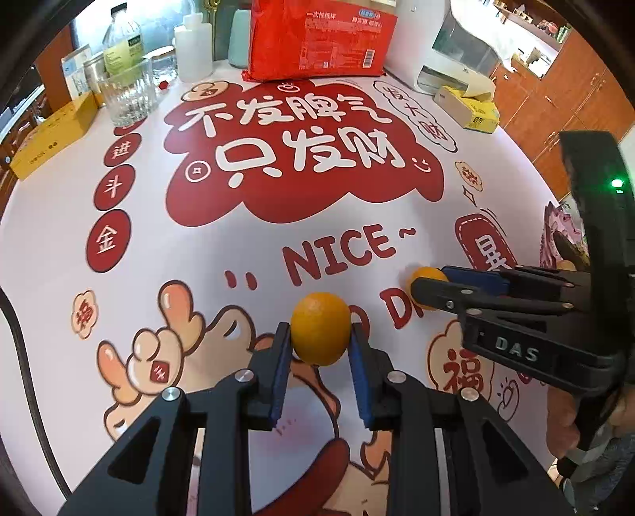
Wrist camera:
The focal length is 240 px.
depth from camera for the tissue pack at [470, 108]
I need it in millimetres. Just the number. 317
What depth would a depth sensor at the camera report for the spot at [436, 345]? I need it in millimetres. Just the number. 172
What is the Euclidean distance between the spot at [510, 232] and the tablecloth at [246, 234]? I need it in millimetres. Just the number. 330
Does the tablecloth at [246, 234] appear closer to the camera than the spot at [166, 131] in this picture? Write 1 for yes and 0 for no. 1
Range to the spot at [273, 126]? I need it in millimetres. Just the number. 241
